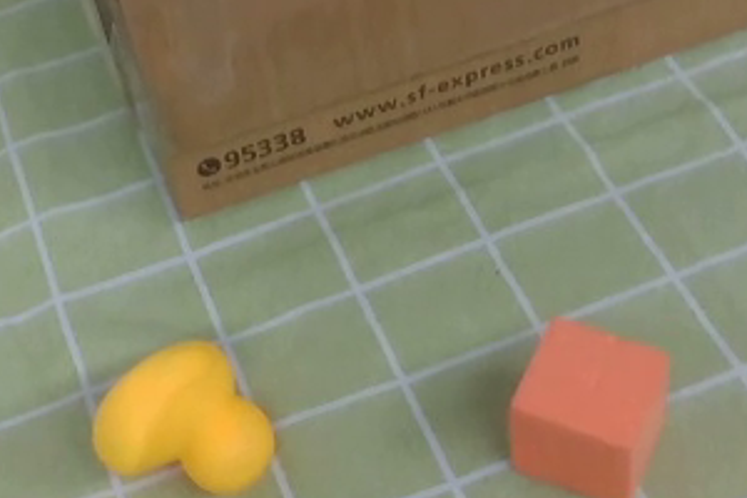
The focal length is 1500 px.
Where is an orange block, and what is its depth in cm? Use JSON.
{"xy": [591, 397], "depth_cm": 44.1}
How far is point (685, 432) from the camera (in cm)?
46.8
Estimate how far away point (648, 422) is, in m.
0.437
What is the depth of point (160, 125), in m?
0.507
